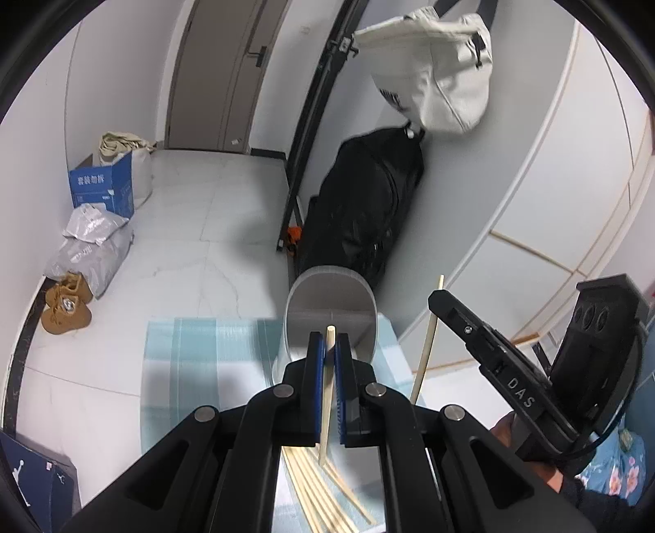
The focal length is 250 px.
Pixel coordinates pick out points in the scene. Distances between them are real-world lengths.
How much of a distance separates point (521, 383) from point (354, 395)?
0.090 m

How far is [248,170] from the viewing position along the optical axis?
6.043 feet

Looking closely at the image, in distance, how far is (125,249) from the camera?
0.856m

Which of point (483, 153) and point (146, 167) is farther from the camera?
point (146, 167)

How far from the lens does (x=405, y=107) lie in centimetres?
33.5

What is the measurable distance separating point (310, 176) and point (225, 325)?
1.090m

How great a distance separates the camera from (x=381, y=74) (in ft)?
0.977

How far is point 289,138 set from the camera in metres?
2.119

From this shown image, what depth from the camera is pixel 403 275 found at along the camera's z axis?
54.6 cm

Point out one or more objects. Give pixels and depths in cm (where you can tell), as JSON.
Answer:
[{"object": "white utensil holder", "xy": [330, 312], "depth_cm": 28.9}, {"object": "single wooden chopstick", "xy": [326, 390]}, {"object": "teal checked tablecloth", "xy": [193, 361], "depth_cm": 32.3}]

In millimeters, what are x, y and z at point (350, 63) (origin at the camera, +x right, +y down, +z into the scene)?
(109, -1010, 854)

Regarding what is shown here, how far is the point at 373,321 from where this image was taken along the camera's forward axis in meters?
0.295

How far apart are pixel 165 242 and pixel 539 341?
2425 millimetres

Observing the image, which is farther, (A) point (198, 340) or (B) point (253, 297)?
(B) point (253, 297)

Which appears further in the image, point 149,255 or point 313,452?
point 149,255

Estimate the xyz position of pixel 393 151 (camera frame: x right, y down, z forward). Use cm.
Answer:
(13.1, -25.3, 44.0)

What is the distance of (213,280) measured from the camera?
3.180 feet

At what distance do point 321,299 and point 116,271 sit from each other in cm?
100.9
